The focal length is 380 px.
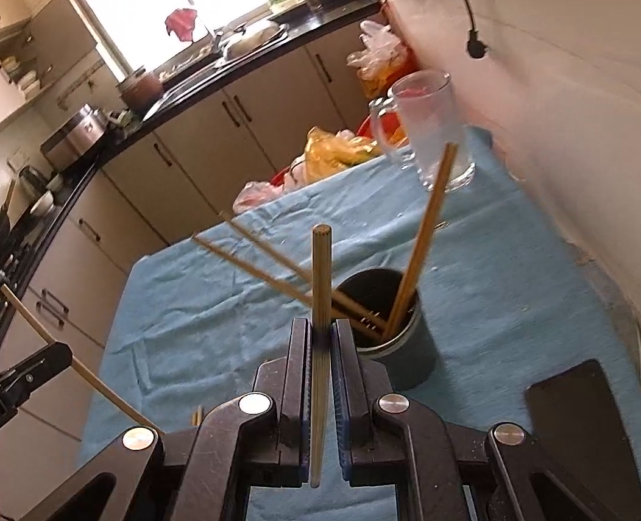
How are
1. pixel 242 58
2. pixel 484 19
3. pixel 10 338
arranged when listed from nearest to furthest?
pixel 484 19 < pixel 10 338 < pixel 242 58

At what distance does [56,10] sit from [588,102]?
2307 mm

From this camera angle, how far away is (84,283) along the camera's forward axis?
123.4cm

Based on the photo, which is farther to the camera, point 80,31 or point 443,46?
point 80,31

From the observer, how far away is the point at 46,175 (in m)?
1.596

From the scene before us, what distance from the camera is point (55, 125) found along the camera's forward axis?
176.4cm

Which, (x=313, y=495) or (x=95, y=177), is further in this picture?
(x=95, y=177)

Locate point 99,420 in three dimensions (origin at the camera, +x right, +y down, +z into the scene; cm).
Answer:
(-33.9, 25.4, 46.7)

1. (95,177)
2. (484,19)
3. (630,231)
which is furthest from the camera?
(95,177)

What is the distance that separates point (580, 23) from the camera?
0.264 metres

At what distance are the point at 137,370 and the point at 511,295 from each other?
517mm

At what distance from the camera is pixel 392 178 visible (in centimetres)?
54.8

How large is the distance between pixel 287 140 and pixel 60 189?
1122 millimetres

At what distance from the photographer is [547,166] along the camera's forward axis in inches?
21.32

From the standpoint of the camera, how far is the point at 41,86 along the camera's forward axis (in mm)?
1547

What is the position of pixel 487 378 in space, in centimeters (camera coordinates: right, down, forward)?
(15.2, 11.0, 30.8)

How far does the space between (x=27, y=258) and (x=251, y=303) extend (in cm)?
110.2

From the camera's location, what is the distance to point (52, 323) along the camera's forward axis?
1017 millimetres

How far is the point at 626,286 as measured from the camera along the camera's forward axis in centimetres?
39.5

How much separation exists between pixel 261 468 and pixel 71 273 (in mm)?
1441

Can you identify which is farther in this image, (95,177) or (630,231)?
(95,177)

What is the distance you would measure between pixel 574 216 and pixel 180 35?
1.703 meters

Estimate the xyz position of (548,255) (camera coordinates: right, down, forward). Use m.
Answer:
(0.248, -0.001, 0.353)
